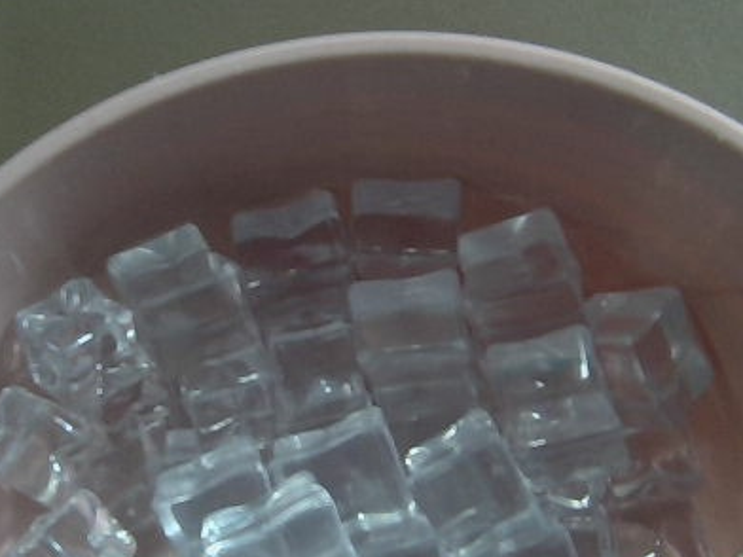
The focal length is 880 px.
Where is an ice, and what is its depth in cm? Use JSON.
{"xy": [406, 220], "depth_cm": 18.3}
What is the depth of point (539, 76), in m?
0.133
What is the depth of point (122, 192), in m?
0.157
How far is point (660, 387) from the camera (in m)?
0.178
